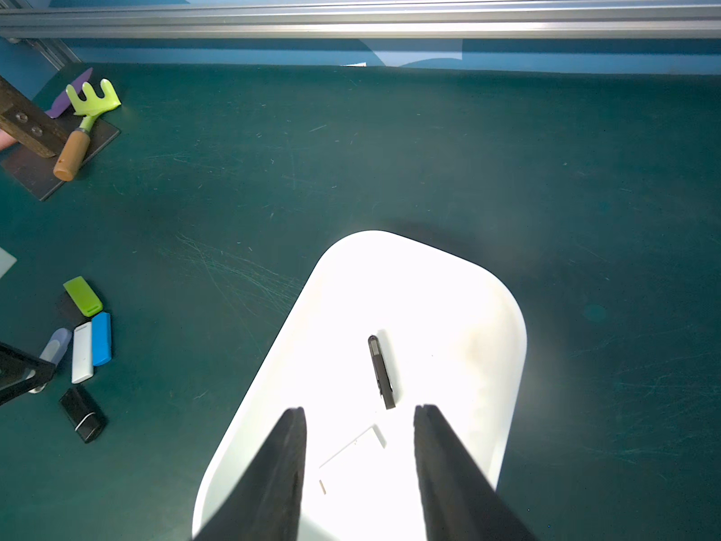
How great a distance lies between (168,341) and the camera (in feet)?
1.028

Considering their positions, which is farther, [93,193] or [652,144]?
[93,193]

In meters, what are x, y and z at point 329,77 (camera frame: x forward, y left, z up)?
(0.473, 0.050, 0.288)

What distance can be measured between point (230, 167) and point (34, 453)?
0.345 m

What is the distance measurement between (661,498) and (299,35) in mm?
607

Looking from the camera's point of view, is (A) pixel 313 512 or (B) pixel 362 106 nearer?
(A) pixel 313 512

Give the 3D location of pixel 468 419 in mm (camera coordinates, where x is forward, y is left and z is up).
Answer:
(253, -87, -112)

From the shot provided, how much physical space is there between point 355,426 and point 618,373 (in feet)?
0.735

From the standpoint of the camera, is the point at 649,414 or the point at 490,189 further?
the point at 490,189

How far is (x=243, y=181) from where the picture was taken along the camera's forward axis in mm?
397

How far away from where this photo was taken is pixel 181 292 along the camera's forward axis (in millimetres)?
336

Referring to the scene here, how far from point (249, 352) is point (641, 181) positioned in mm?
450

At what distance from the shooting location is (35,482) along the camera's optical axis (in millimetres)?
270

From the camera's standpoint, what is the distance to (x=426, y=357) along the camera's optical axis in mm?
280

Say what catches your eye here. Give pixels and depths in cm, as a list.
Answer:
- white storage box [515, 327]: 21.9 cm
- thin black drive [380, 373]: 27.0 cm

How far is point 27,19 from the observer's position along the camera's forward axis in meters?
0.515

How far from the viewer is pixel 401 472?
24.8 cm

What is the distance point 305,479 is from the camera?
0.823 feet
